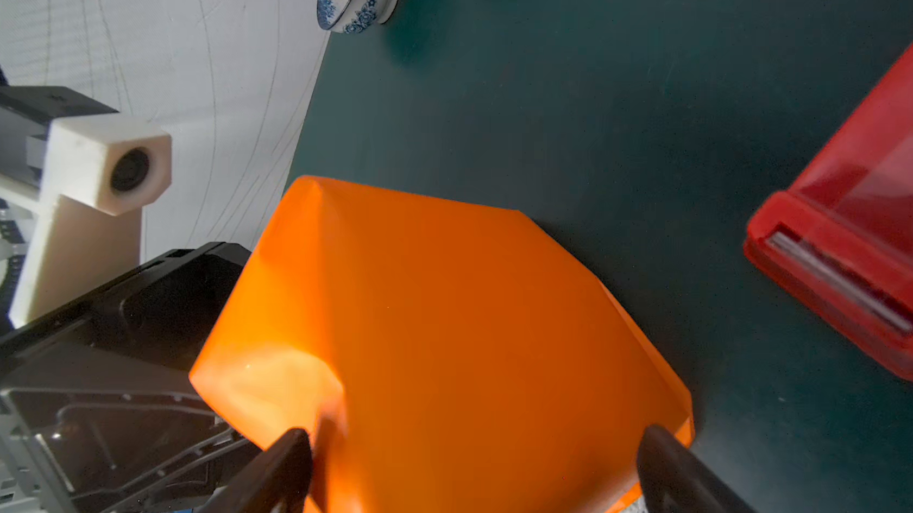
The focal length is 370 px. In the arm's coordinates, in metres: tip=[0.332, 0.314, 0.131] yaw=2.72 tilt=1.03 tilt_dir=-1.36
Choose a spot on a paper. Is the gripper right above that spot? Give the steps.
Paper: at (443, 347)
Spot straight below the gripper: (481, 444)
Offset right in the picture ≈ -0.015 m
Offset up in the picture ≈ 0.024 m
Picture right, in the arm's axes = (cos(yaw), sin(yaw)) = (cos(2.72), sin(2.72)) = (-0.912, 0.409)
Picture up, in the arm's axes = (-sin(yaw), cos(yaw)) = (-0.409, -0.912)
Move = offset right * picture right + offset up * picture up = -0.015 * (-0.912, 0.409) + 0.024 * (-0.409, -0.912) = (0.004, -0.028) m
Target = tip + move = (0.332, 0.314) + (0.004, -0.028) = (0.336, 0.286) m
Length of the move = sqrt(0.004^2 + (-0.028)^2) = 0.028 m
Lined up (within 0.02 m)? 0.028 >= 0.02, so no
